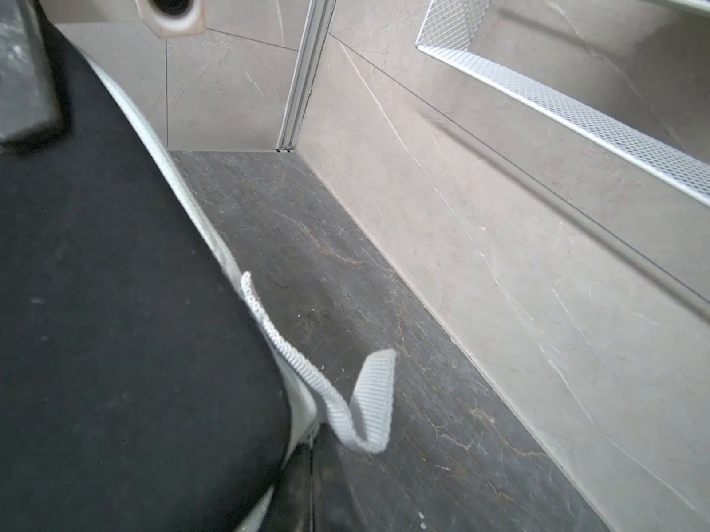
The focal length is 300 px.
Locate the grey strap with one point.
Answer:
(367, 405)

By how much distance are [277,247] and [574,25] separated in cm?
42.8

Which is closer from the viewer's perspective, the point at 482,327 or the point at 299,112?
the point at 482,327

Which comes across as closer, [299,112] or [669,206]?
[669,206]

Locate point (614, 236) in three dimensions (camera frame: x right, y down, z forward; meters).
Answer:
(0.272, -0.030, 0.357)

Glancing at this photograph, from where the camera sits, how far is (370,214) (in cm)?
59.3

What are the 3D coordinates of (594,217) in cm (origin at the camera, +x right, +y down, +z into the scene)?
(26.0, -5.0, 36.7)

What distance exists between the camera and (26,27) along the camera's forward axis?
0.076 metres

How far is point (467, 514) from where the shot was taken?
0.322m

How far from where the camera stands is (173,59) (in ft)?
1.629

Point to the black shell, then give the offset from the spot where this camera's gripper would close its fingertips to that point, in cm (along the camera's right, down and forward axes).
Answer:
[44,299], offset (-6.1, -4.3, -3.3)

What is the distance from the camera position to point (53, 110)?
75mm

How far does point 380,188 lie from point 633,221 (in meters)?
0.338

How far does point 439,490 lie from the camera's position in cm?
32.5

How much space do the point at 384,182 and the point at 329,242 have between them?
0.149 metres

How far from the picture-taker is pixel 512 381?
0.457m

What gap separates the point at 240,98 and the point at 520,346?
2.187 ft

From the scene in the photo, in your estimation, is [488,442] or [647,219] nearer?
[647,219]

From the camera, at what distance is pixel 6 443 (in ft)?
0.164
